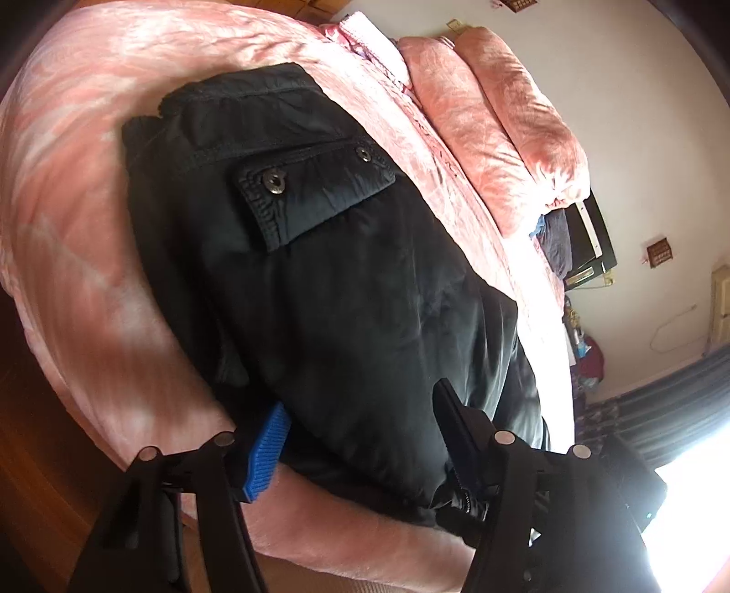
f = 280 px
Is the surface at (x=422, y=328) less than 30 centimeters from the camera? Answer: Yes.
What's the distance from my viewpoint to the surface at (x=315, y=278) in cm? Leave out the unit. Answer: 11.7
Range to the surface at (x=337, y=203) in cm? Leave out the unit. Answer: 13.2
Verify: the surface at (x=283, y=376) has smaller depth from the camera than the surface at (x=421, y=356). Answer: Yes.
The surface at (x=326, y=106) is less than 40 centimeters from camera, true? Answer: Yes.
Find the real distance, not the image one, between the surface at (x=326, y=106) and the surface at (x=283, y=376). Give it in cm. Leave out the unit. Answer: 17.9
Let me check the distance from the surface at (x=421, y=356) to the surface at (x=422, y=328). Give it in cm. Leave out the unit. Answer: 1.6
